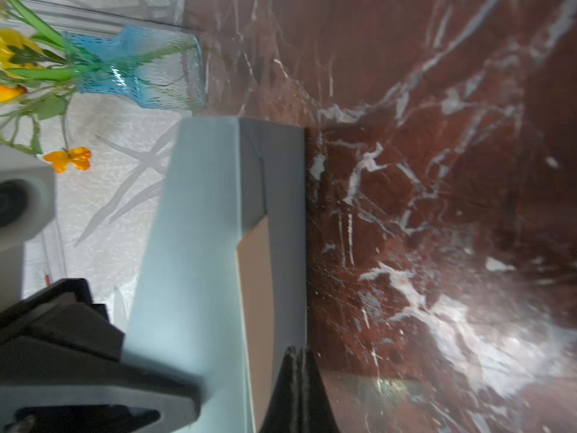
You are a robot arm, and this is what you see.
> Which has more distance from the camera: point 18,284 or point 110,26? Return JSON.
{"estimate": "point 110,26"}
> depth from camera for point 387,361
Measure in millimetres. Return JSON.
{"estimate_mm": 146}
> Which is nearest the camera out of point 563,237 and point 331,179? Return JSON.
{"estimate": "point 563,237"}
